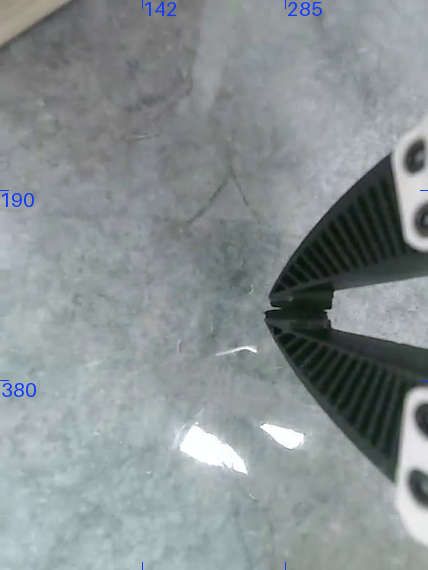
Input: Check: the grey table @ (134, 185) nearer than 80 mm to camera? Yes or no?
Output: no
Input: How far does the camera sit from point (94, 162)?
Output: Looks like 127 mm.
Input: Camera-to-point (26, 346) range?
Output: Close to 125 mm.
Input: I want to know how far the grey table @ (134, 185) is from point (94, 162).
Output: Around 14 mm.
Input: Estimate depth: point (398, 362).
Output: Roughly 83 mm from the viewpoint.
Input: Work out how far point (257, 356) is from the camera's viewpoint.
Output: I'd say 140 mm.
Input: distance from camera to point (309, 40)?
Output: It's about 141 mm away.
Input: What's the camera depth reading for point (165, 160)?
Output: It's about 132 mm away.
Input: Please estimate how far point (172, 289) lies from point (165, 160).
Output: Straight line: 43 mm.
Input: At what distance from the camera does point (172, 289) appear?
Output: The camera is 133 mm from point (172, 289).
